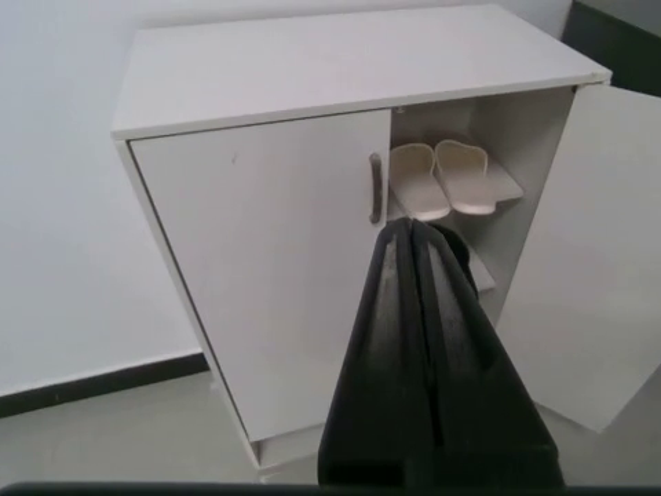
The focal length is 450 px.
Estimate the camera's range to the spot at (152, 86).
about 0.442 meters

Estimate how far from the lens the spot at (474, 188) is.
about 0.634 meters

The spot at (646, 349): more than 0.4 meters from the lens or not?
yes

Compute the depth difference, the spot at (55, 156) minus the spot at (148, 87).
about 0.244 meters

